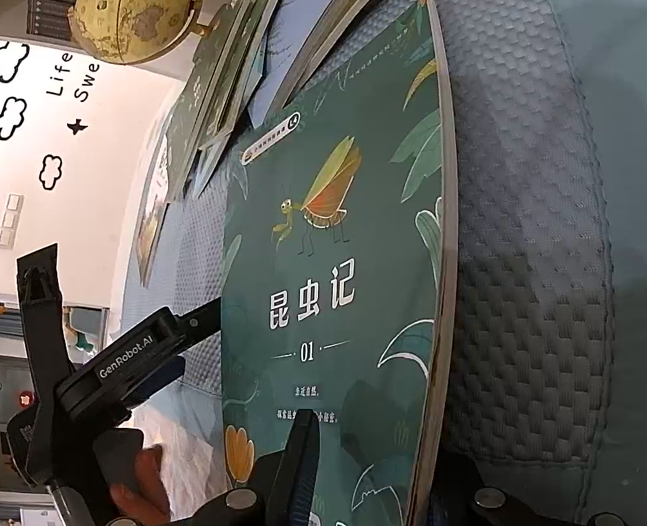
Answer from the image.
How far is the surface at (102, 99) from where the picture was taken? 173.8 cm
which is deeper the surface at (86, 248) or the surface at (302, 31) The surface at (86, 248)
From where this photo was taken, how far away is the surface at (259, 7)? 26.3 cm
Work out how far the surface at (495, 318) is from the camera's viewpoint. 10.2 cm
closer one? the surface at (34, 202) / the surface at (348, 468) The surface at (348, 468)
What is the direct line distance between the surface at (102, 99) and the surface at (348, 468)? 221.2 cm
